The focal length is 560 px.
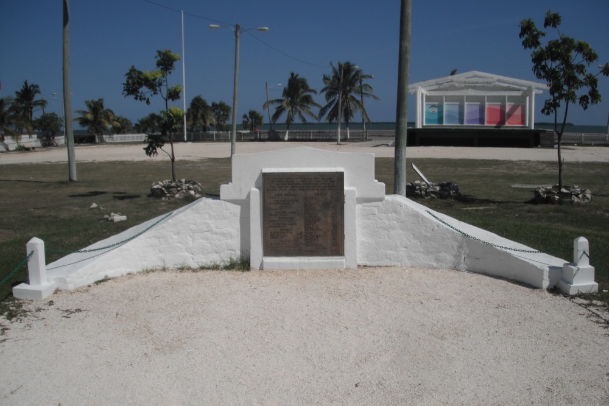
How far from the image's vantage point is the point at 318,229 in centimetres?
742

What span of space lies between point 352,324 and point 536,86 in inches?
1421

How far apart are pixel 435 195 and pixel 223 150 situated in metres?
27.6

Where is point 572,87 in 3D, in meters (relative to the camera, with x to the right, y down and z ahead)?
(6.06, -2.62, 12.57)

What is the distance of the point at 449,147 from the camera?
3634cm

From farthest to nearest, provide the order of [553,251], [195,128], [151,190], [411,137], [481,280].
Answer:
[195,128] → [411,137] → [151,190] → [553,251] → [481,280]

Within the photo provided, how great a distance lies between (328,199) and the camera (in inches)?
291

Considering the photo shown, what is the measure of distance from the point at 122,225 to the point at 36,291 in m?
4.65

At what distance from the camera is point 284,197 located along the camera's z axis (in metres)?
7.42

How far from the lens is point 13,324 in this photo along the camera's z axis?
5.85 meters

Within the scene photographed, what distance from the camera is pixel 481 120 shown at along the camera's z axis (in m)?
38.5

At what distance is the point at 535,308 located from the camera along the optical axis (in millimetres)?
6160

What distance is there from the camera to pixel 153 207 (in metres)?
13.4

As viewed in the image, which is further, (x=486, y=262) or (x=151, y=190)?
(x=151, y=190)

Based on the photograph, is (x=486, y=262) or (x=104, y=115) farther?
(x=104, y=115)

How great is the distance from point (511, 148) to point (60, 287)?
114 feet

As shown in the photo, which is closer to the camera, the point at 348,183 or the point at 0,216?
the point at 348,183

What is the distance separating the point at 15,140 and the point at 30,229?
38763 mm

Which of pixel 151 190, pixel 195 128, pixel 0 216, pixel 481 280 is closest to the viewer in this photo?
pixel 481 280

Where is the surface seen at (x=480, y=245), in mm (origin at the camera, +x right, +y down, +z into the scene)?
(2355, 561, 7418)

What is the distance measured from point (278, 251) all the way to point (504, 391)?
12.1ft

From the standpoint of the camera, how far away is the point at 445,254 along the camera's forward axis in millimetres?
7609

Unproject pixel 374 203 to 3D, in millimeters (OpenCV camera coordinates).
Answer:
(950, 8, 7570)
